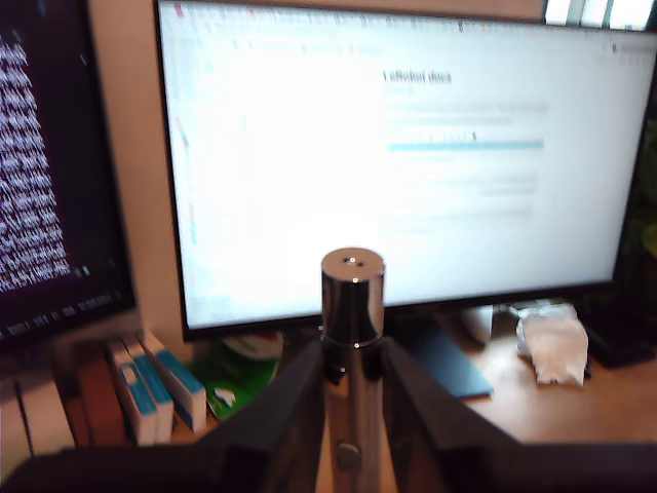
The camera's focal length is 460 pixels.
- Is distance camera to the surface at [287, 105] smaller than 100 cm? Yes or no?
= Yes
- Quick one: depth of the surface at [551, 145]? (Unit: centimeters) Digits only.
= 53.3
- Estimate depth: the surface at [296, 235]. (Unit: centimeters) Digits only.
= 48.2
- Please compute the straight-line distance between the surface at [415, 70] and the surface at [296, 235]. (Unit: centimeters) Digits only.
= 20.3
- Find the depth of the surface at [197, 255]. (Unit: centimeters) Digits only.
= 46.0
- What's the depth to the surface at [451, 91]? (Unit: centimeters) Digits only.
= 47.7
